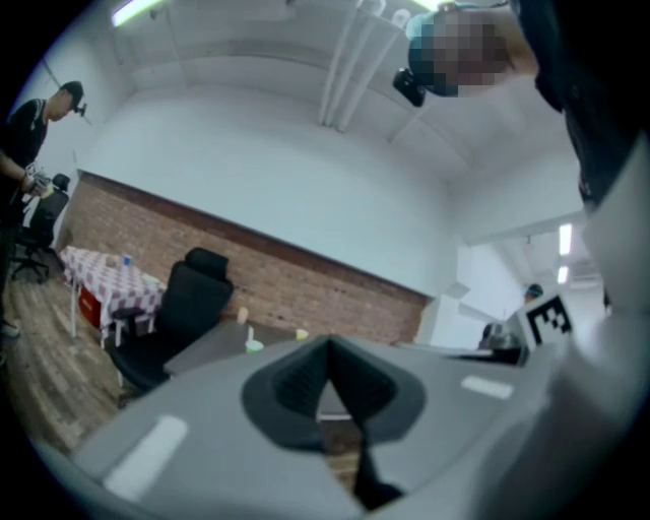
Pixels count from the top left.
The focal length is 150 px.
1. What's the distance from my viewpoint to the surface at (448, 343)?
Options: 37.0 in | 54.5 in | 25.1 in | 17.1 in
54.5 in
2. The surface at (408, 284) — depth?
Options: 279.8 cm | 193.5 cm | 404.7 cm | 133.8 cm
133.8 cm
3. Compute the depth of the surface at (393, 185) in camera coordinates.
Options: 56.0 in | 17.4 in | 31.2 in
56.0 in
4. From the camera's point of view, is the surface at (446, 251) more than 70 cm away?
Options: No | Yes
Yes
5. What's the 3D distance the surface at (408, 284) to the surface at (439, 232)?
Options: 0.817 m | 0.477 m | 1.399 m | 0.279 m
0.817 m
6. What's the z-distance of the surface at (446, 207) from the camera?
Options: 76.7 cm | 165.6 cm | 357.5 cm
165.6 cm
